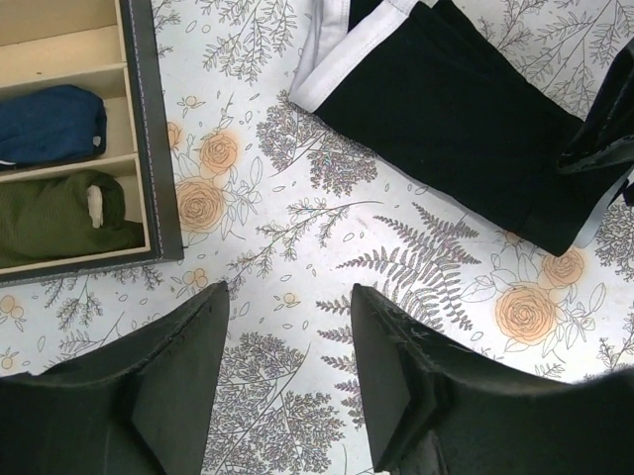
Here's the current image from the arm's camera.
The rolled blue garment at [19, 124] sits 25.0 centimetres from the camera.
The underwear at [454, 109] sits 29.3 centimetres from the camera.
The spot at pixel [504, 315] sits 29.4 centimetres from the camera.
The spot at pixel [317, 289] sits 29.5 centimetres from the camera.
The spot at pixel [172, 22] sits 30.9 centimetres from the camera.
